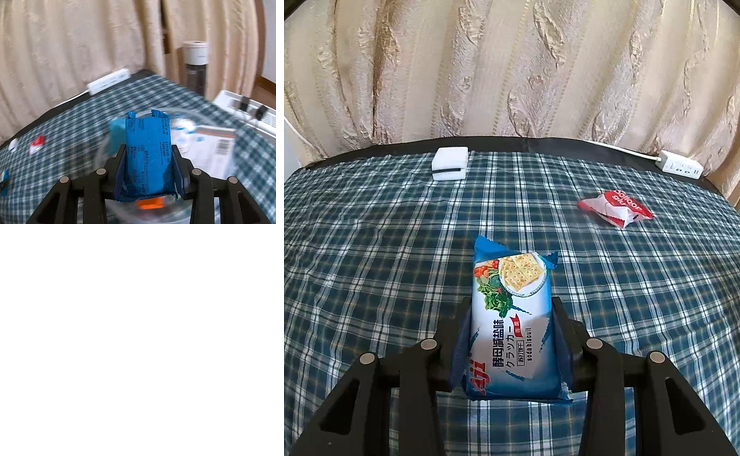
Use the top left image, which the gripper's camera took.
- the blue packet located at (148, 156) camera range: 3.9 in.
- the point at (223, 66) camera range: 25.4 in.
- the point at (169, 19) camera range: 17.4 in.
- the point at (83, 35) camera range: 15.4 in.
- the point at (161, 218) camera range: 5.1 in.
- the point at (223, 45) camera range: 22.0 in.
